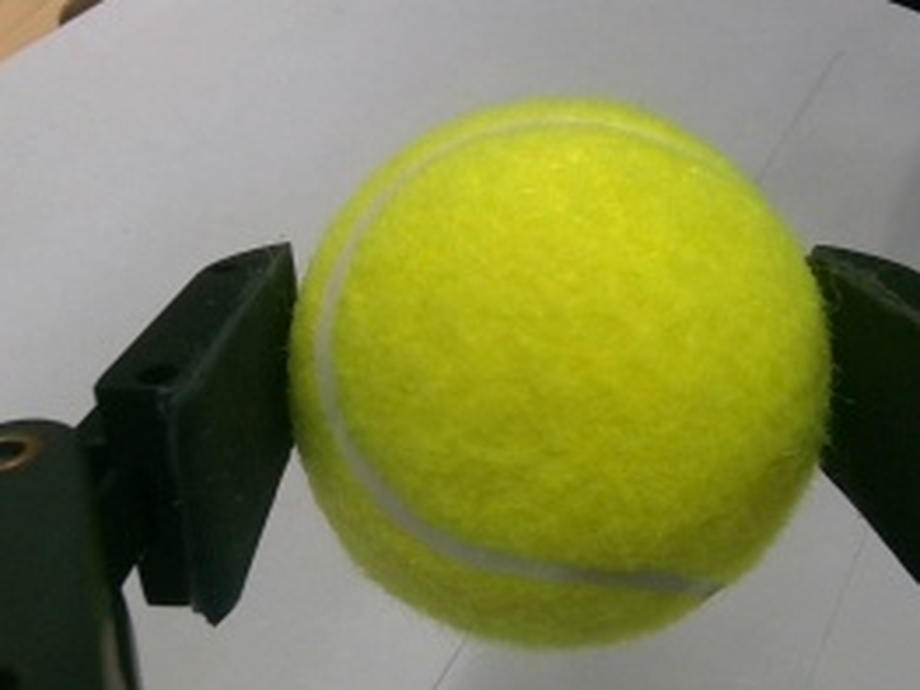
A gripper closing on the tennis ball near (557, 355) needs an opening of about 2.6 in.
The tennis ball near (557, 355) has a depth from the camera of 3.2 in.
